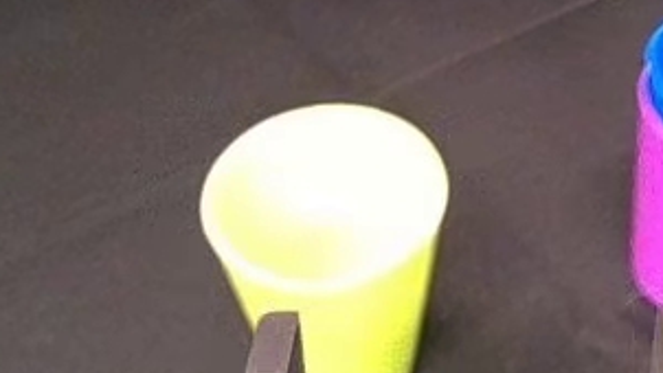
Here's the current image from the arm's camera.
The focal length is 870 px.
Longest visible extent of the yellow-green cup seen at (323,202)?
(1) 3.4 inches
(2) 1.8 inches
(3) 0.9 inches
(4) 6.5 inches
(1) 3.4 inches
is the yellow-green cup seen at (323,202) over 4 inches wide
(1) Yes
(2) No
(2) No
